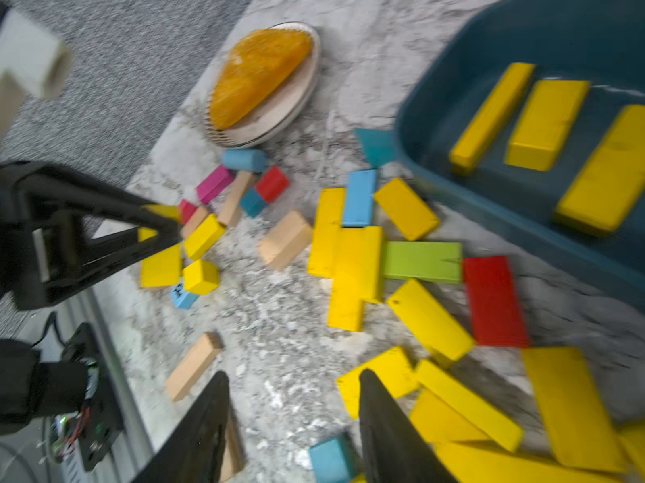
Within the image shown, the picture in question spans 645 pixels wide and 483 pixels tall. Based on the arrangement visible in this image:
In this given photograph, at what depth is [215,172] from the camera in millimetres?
394

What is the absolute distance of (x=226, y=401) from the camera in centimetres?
8.5

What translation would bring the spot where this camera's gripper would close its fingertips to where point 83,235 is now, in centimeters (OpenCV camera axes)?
(-12.3, -5.1, 4.1)

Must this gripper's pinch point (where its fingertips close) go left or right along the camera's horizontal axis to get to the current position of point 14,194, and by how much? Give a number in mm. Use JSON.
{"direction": "left", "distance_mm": 135}

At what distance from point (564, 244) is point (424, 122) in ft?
0.481

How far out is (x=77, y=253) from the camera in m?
0.133

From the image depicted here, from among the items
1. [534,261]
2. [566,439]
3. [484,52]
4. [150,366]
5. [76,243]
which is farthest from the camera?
[150,366]

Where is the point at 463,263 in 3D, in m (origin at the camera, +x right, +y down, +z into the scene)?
(0.111, 0.016, 0.231)

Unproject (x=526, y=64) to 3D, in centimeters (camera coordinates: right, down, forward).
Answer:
(17.9, -14.7, 25.8)

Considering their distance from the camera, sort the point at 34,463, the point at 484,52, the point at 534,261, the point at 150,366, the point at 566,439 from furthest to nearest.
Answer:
1. the point at 34,463
2. the point at 150,366
3. the point at 484,52
4. the point at 534,261
5. the point at 566,439

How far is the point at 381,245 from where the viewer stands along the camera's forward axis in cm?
25.2

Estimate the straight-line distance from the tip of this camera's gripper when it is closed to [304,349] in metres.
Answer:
0.183

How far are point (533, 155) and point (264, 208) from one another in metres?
0.270

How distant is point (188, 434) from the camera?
0.207ft

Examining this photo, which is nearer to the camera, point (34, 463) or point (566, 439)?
point (566, 439)

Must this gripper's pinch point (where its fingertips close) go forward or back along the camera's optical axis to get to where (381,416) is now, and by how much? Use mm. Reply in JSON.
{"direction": "back", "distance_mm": 17}

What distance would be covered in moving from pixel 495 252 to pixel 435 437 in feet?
0.452

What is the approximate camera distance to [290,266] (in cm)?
30.8

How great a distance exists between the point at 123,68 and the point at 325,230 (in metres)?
0.528

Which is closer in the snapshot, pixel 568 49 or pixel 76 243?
pixel 76 243

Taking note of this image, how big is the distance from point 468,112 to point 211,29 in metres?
0.581

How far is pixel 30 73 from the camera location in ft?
0.345

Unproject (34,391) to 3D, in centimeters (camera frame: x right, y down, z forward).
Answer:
(-36.0, 17.5, 30.4)

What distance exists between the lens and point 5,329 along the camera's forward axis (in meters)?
0.508

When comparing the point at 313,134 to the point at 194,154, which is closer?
the point at 313,134

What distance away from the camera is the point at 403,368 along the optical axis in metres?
0.221

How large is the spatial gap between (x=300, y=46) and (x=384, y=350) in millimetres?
357
